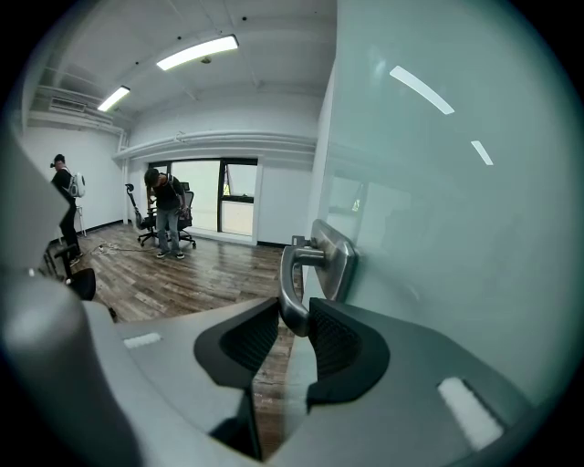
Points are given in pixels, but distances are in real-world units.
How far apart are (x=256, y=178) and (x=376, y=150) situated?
2.686 meters

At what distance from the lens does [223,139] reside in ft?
6.584

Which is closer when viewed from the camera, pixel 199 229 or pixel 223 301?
pixel 223 301

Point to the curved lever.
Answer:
(287, 290)

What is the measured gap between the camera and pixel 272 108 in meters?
2.044

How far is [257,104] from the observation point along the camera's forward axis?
6.630 ft

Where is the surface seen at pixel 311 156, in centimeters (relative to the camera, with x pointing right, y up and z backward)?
(33.6, 137.5, -238.4)

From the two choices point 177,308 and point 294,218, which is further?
point 294,218

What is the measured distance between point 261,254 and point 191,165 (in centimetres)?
271.0

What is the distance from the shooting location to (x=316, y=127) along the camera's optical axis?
2.125 m

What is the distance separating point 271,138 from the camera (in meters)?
1.968

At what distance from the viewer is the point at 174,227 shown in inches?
70.76

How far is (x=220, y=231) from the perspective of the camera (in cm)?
303.6

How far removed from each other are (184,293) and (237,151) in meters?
2.547

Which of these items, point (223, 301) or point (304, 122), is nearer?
point (223, 301)

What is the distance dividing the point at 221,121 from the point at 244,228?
2.287 metres

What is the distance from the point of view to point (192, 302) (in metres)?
1.119

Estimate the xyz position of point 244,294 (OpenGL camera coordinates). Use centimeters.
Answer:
(-55.4, -71.7, -141.8)
